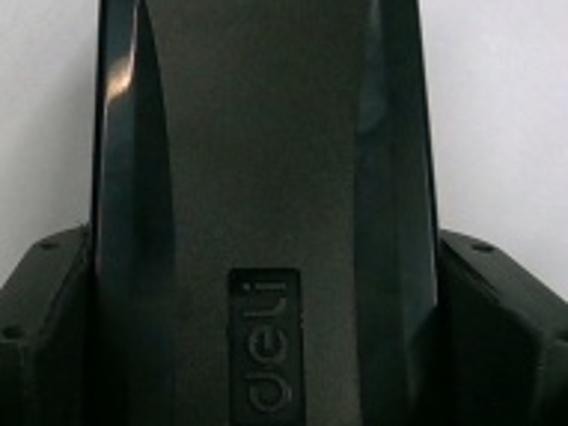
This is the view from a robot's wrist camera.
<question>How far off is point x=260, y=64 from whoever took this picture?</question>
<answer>~3.5 inches.</answer>
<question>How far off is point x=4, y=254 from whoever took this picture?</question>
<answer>~4.9 inches.</answer>
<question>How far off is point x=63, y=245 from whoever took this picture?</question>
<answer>~3.3 inches.</answer>
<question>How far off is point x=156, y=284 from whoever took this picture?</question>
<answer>~3.0 inches.</answer>
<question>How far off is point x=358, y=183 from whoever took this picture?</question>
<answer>~3.3 inches.</answer>
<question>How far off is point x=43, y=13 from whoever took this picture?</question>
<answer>~5.4 inches.</answer>
